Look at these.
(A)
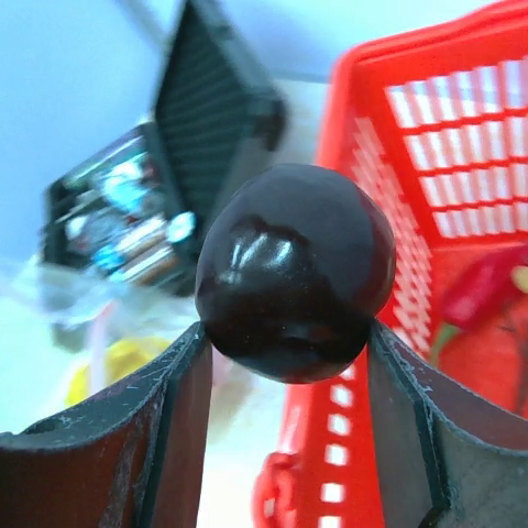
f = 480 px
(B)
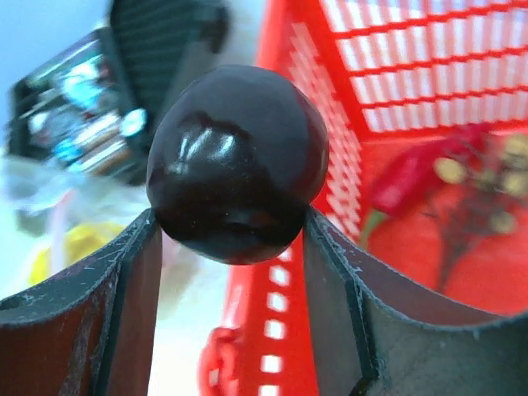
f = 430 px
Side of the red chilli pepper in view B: right.
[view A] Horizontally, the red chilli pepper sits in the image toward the right.
